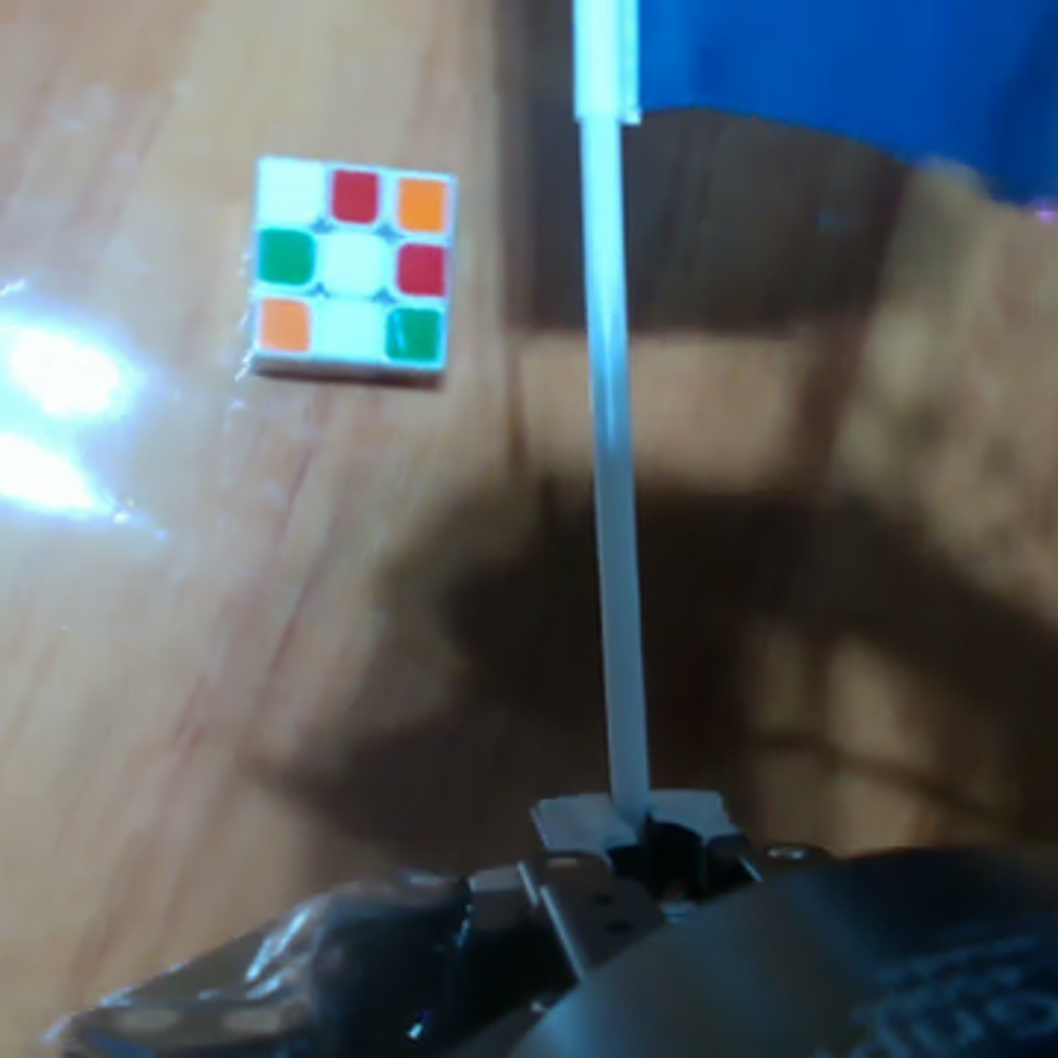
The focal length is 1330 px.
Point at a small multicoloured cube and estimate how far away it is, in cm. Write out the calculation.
Location: (354, 221)
Edge pixels: (347, 375), (357, 170)
Size in the image = sqrt((357 - 347)**2 + (375 - 170)**2) = 205 px
Real size ~ 5.7 cm
Depth = focal length * real size / size in the image = 1330 * 5.7 / 205 = 37.0 cm
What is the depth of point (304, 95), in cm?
42.4
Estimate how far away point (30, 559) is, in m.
0.417
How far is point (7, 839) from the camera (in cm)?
42.0
